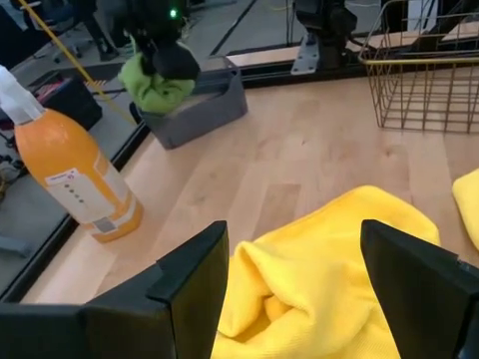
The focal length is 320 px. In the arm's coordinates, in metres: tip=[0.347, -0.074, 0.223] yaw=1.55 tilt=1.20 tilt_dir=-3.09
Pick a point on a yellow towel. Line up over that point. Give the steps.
Yellow towel: at (302, 312)
Spot straight below the gripper: below the image
Error right in the image ≈ -0.012 m
Error up in the image ≈ 0.051 m
Image right, in the arm's axes = (cos(yaw), sin(yaw)) = (cos(1.55), sin(1.55)) = (0.021, 1.000)
Image up, in the arm's axes = (-sin(yaw), cos(yaw)) = (-1.000, 0.021)
Move = error right × image right + error up × image up = -0.012 × (0.021, 1.000) + 0.051 × (-1.000, 0.021) = (-0.051, -0.011) m
Target = tip + move = (0.347, -0.074) + (-0.051, -0.011) = (0.296, -0.085) m
Distance to move = √((-0.051)² + (-0.011)²) = 0.052 m
Lined up to begin with (within 0.02 m)? 0.052 ≥ 0.02, so no
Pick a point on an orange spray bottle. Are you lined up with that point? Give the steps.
Orange spray bottle: at (67, 164)
Spot straight below the gripper: below the image
Error right in the image ≈ -0.269 m
Error up in the image ≈ 0.231 m
Image right, in the arm's axes = (cos(yaw), sin(yaw)) = (cos(1.55), sin(1.55)) = (0.021, 1.000)
Image up, in the arm's axes = (-sin(yaw), cos(yaw)) = (-1.000, 0.021)
Move = error right × image right + error up × image up = -0.269 × (0.021, 1.000) + 0.231 × (-1.000, 0.021) = (-0.237, -0.264) m
Target = tip + move = (0.347, -0.074) + (-0.237, -0.264) = (0.110, -0.338) m
Distance to move = √((-0.237)² + (-0.264)²) = 0.355 m
Lined up (within 0.02 m)? 0.355 ≥ 0.02, so no
